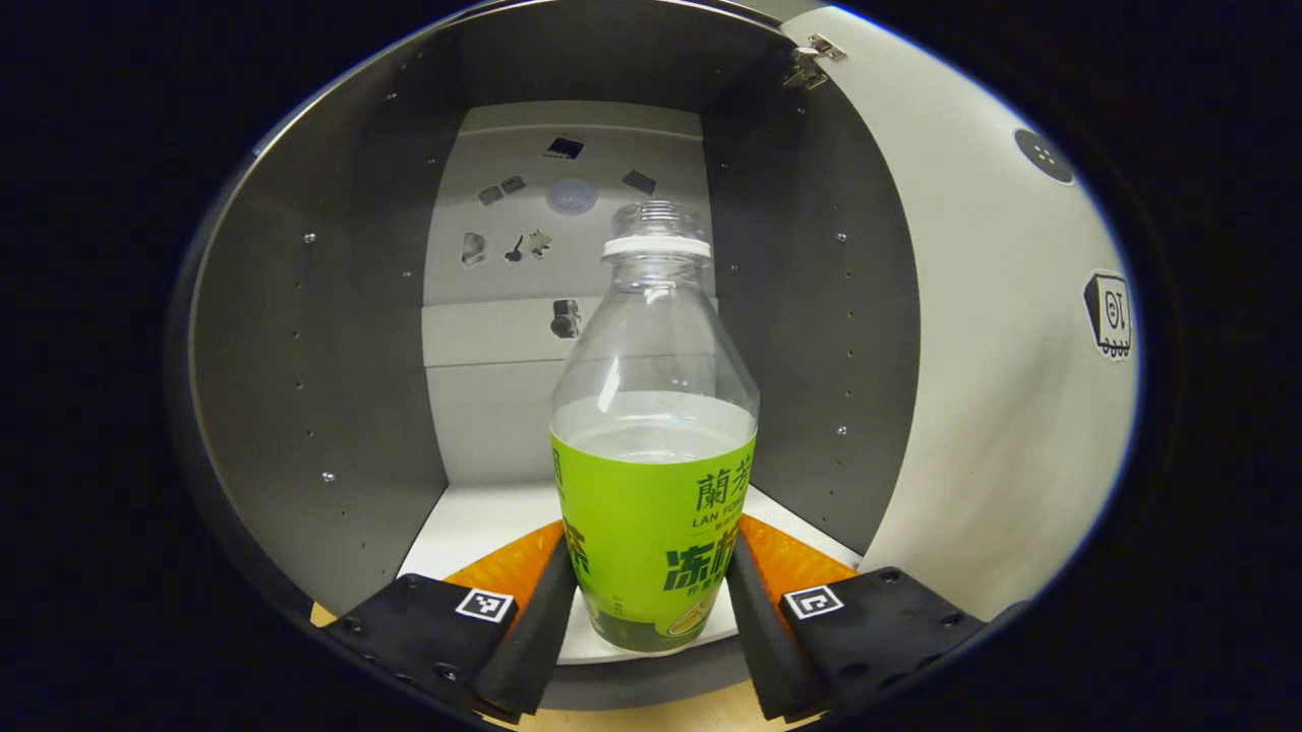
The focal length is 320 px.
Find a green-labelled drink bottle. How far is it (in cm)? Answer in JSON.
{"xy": [653, 447], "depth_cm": 7.8}
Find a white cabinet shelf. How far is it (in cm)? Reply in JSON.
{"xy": [478, 519], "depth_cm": 25.1}
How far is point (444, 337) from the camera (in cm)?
31.4
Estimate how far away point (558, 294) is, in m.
0.36
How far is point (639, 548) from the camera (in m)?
0.08
